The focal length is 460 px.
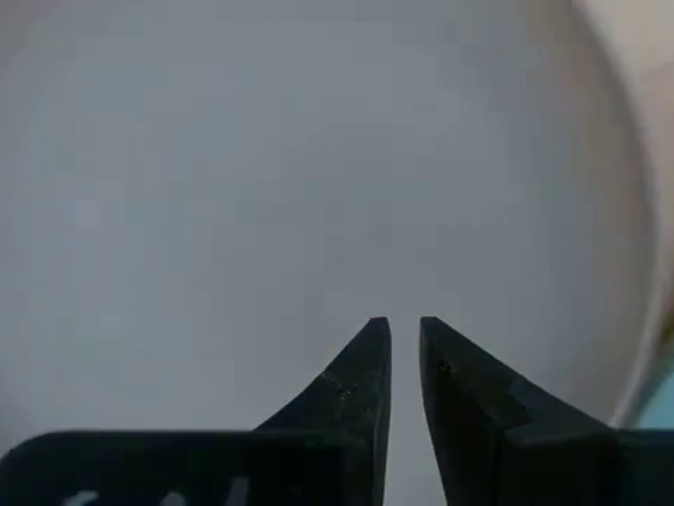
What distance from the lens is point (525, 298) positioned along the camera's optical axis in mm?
130

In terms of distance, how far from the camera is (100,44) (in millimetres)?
127

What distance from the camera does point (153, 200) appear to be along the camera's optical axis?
0.133m

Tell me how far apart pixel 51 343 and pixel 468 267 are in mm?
125

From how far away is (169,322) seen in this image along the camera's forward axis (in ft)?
0.452

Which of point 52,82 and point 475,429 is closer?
point 475,429

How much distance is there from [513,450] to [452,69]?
105 mm

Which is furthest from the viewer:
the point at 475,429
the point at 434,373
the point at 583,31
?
the point at 583,31

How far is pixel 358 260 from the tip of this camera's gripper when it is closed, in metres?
0.034

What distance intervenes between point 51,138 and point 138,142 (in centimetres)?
2.3

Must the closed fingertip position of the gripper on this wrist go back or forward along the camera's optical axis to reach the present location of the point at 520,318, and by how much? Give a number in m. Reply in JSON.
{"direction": "forward", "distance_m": 0.023}

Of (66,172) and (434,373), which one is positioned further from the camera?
(66,172)

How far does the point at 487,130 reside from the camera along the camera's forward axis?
0.421 ft

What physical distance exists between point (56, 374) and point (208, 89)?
3.75 inches

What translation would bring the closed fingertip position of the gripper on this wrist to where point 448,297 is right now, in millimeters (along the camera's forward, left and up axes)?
(27, -15, 6)

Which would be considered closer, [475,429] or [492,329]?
[475,429]

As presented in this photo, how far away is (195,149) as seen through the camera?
13.1 cm

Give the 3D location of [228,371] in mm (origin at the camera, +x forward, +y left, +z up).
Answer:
(140, 32, -36)

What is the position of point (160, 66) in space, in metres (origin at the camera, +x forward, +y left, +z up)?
(0.127, 0.048, 0.051)

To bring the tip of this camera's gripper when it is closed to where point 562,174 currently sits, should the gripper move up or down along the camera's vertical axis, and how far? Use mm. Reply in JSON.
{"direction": "up", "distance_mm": 42}

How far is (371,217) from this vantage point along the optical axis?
0.435 ft

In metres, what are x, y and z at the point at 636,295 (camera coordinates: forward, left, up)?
(0.129, -0.090, -0.013)

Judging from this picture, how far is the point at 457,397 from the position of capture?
77mm

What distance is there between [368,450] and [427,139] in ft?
0.312

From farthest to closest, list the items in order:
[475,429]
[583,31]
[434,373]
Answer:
[583,31] > [434,373] > [475,429]

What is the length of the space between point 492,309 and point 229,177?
0.085 meters

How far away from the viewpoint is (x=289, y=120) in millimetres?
129
